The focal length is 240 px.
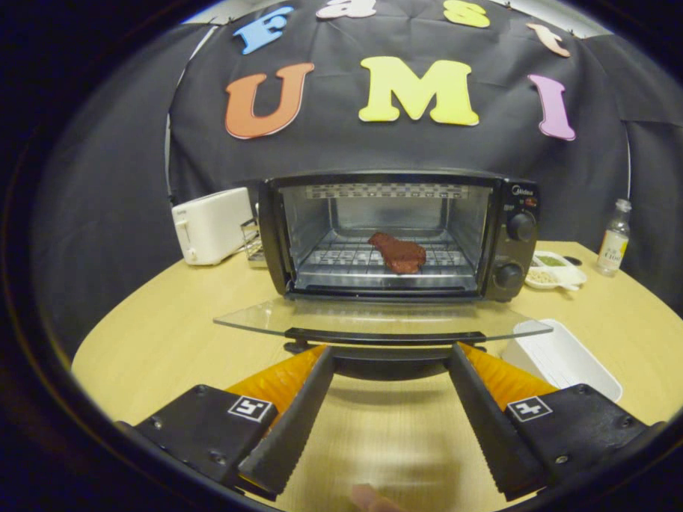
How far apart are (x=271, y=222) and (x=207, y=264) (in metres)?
0.325

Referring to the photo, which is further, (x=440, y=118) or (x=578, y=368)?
(x=440, y=118)

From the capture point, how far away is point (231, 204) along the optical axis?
21.51 inches

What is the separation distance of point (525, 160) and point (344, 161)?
0.546 meters

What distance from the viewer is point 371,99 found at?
1.801 feet

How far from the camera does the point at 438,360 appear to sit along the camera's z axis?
0.414 feet

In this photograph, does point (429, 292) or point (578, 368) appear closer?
point (578, 368)

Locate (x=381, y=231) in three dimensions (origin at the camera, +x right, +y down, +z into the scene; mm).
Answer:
(80, -58, 485)

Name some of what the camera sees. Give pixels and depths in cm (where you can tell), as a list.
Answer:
- clear bottle [614, 240]
- wooden table [155, 341]
- dark handle bar [385, 336]
- white toaster [208, 224]: 47.4 cm
- black toaster oven [506, 206]: 21.8 cm
- white rectangular tray [564, 359]: 14.8 cm

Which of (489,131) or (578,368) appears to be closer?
(578,368)

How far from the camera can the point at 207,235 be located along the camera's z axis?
480 mm

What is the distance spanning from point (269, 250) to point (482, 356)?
0.889ft

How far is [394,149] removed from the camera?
1.938 ft

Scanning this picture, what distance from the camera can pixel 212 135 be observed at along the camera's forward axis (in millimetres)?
633

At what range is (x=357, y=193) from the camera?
0.913 ft

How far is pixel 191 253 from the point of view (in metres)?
0.486

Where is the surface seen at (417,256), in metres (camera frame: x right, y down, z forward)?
(0.102, 0.001, 0.314)

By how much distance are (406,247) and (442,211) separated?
18.1 centimetres
